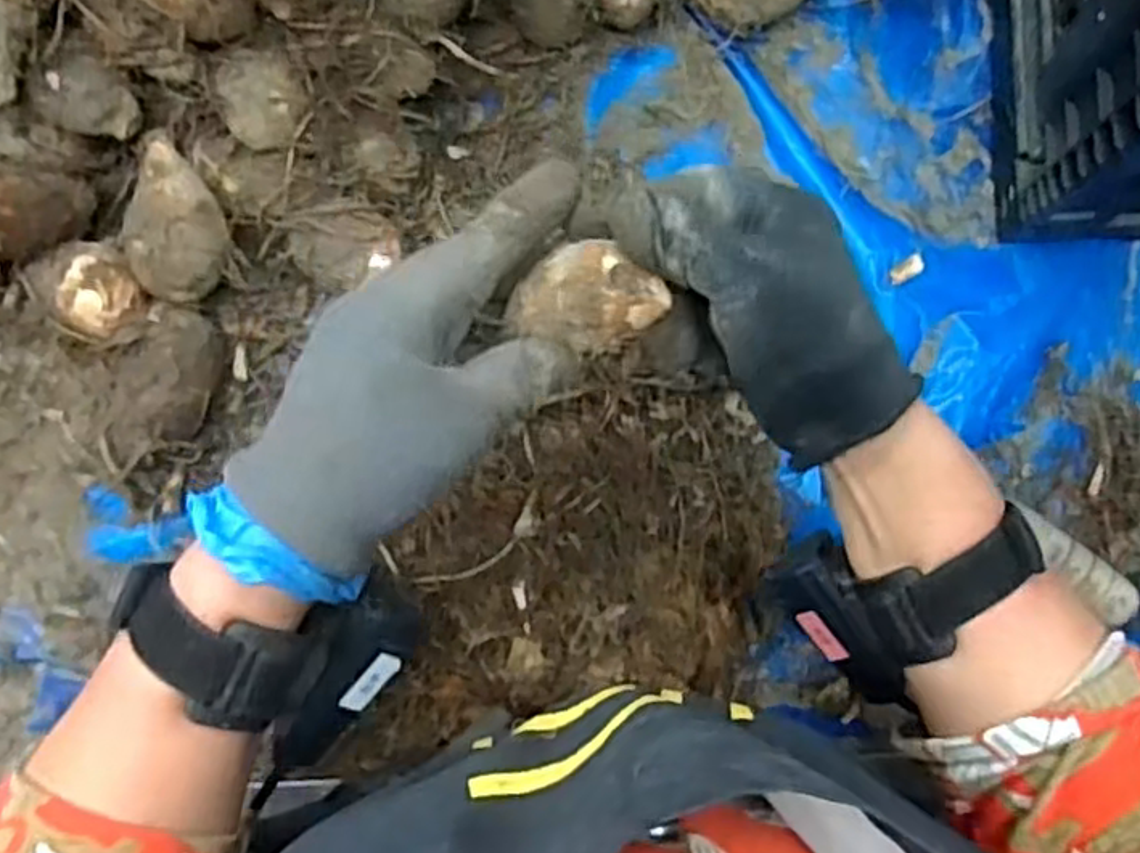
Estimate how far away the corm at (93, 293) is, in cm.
43.9
